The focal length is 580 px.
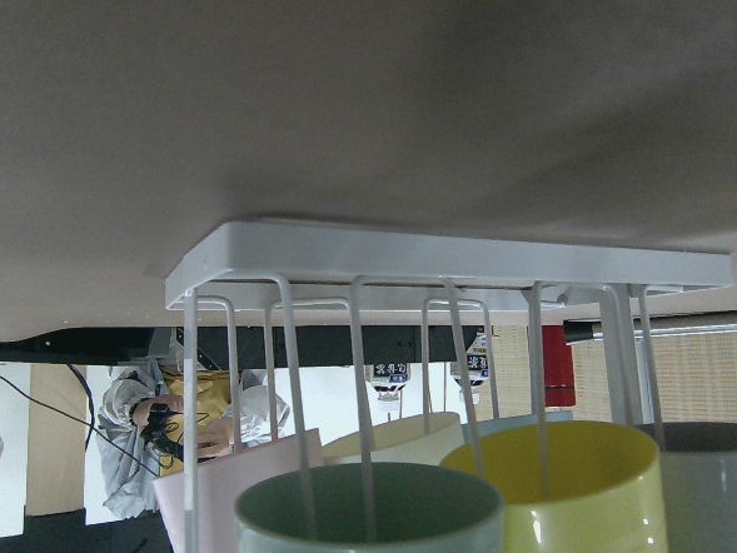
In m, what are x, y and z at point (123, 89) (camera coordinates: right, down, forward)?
(-0.036, -0.028, 0.085)

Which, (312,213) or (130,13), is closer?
(130,13)

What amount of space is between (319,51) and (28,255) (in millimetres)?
172

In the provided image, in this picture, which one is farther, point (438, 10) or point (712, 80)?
point (712, 80)

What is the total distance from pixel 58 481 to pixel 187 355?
1.022m

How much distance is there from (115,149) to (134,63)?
35 mm

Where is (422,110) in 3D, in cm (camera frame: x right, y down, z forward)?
(0.9, -2.7, 9.6)

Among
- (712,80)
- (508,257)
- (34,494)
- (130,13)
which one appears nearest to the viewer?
(130,13)

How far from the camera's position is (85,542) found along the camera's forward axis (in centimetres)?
104.8

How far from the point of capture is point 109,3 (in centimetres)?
6.4

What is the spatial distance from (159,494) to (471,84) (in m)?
0.219

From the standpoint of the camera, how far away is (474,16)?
70 mm

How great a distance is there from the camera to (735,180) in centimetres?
14.4

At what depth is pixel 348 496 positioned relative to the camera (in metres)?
0.196

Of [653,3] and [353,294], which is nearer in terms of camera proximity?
[653,3]

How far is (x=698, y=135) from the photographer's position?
0.113 m

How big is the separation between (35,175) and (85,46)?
0.194 feet

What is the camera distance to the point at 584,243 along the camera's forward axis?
0.718ft

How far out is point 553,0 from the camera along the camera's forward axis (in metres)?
0.068

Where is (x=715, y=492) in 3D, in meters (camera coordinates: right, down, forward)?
(0.121, 0.076, 0.205)

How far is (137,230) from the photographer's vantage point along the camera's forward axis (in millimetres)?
172

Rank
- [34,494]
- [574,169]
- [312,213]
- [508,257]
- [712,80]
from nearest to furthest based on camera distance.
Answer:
[712,80] → [574,169] → [312,213] → [508,257] → [34,494]

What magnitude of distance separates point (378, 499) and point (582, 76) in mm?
155
